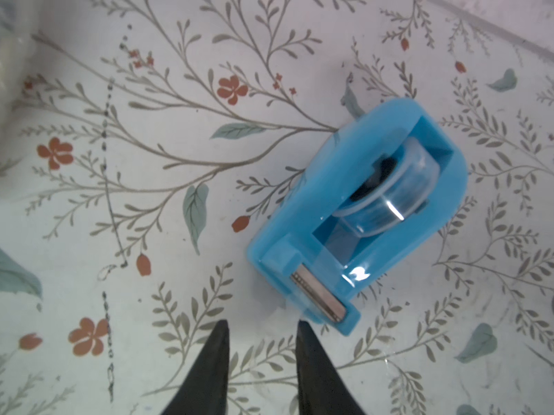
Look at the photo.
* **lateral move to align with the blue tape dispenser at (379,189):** Right: 4.1 cm.
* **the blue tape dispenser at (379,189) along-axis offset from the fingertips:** 1.5 cm.
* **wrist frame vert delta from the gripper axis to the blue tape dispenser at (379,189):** Up: 5.5 cm.
